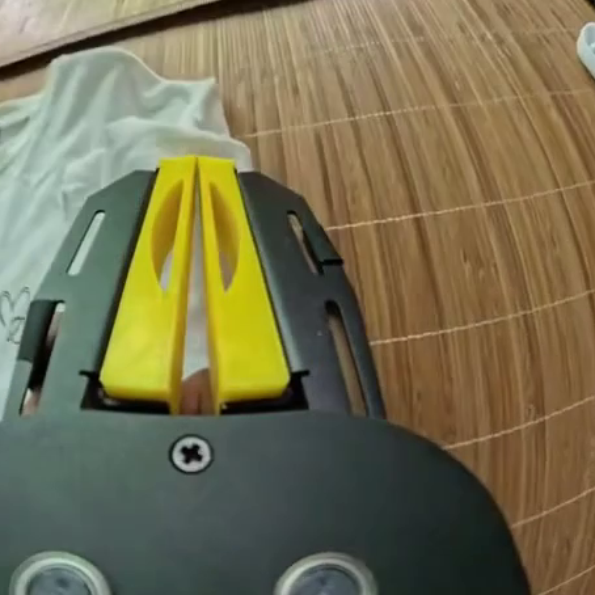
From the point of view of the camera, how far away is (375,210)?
9.01 inches

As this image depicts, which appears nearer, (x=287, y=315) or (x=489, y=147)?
(x=287, y=315)

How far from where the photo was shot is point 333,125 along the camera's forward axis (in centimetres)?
24.0

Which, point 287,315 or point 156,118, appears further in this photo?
point 156,118

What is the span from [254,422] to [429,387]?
17.8 cm

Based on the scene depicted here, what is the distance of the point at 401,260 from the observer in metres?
0.224

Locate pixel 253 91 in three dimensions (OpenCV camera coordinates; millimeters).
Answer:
(-29, -156, 248)

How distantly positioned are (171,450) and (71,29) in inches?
17.47

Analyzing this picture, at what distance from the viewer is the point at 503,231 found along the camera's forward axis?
223 millimetres

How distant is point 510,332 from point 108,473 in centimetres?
22.7

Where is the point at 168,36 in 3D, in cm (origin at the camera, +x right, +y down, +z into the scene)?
(-11.4, -24.1, 26.4)

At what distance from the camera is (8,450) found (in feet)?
0.145

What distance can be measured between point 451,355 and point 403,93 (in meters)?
0.181

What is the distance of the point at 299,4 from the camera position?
26.2 cm

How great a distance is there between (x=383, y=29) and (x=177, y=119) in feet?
0.632

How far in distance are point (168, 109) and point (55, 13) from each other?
0.277 metres

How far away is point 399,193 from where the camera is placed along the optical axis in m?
0.230

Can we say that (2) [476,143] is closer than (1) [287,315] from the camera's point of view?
No

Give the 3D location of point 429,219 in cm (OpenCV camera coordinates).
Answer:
(8.5, -4.4, 22.6)

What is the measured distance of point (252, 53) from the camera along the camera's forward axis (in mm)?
255

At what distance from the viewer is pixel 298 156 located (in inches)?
9.35
